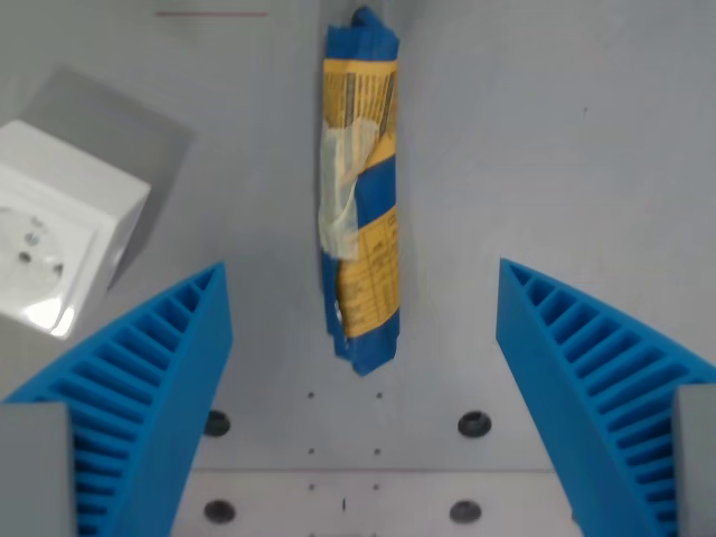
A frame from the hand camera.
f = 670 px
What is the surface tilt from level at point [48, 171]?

About 88°

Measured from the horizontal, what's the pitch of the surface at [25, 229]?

About 15°

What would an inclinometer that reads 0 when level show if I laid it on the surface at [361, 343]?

About 23°

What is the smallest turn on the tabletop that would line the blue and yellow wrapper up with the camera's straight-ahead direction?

About 1°

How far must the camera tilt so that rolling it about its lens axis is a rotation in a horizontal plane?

About 24°

